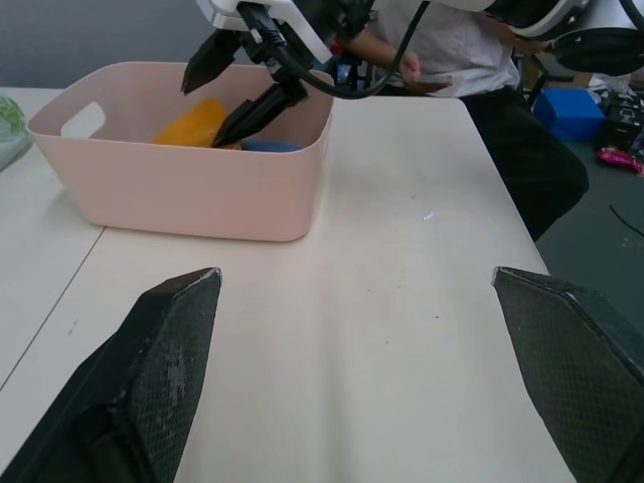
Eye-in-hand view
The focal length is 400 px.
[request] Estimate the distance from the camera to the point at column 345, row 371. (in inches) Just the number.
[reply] 10.1
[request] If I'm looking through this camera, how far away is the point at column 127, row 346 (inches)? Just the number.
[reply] 2.4
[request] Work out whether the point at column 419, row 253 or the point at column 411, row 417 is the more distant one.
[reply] point at column 419, row 253
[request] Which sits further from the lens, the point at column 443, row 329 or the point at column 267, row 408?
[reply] point at column 443, row 329
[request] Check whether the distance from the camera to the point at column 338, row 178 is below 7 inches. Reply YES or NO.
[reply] NO
